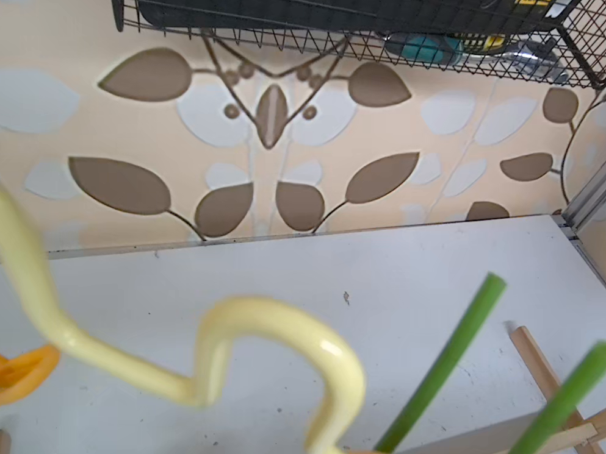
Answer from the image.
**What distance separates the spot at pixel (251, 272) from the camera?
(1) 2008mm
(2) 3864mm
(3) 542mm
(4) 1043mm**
(3)

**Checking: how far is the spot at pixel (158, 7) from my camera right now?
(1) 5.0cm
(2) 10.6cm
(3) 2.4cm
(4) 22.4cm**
(4)

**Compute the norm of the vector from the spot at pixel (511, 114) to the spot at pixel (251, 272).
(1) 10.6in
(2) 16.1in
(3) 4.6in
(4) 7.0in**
(2)

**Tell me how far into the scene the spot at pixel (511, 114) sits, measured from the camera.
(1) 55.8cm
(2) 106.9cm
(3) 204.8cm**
(1)

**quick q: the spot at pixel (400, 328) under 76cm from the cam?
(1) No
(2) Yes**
(2)

